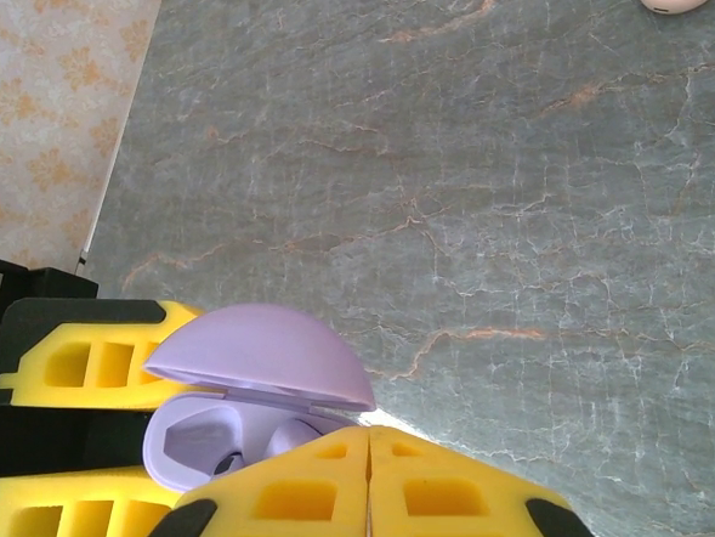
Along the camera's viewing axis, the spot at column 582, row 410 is 30.3 centimetres out.
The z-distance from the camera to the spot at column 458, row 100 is 37.4 centimetres.
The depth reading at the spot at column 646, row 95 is 30.2 centimetres.
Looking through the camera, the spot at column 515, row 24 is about 35.5 centimetres away.
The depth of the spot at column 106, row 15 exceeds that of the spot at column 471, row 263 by 28.5 centimetres.
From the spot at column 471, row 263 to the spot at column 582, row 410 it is 12.4 centimetres.
